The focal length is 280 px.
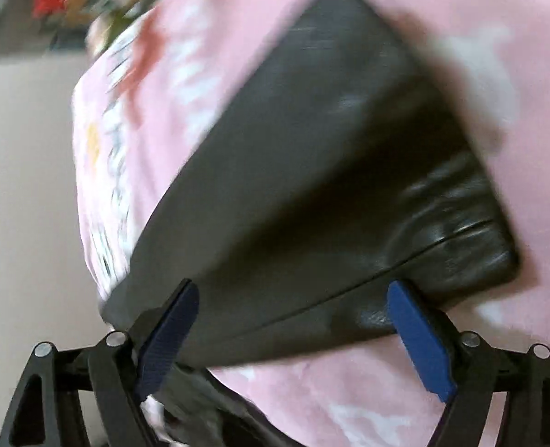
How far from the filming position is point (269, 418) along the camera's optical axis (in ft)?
0.827

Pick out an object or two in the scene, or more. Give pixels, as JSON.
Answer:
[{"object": "pink cover", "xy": [539, 132]}, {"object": "black garment", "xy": [311, 187]}]

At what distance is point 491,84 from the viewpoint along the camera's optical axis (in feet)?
0.261

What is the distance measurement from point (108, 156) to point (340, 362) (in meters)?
0.401

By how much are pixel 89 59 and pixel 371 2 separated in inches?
65.64

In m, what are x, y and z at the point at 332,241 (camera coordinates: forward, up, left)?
(0.136, -0.009, -0.028)

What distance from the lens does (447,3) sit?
7.9 cm

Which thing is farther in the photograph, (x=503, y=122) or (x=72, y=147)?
(x=72, y=147)

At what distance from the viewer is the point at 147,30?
236mm

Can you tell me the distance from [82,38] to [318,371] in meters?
1.812

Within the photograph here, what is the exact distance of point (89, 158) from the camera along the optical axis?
46.4 cm

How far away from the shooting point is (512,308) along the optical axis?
3.61 inches

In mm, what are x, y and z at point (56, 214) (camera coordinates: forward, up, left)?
(1241, 33, 1221)

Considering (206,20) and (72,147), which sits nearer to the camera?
(206,20)

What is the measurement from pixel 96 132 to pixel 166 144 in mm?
281

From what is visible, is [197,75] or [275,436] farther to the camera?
[275,436]

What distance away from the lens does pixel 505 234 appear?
0.270 feet

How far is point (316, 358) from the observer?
0.590 ft
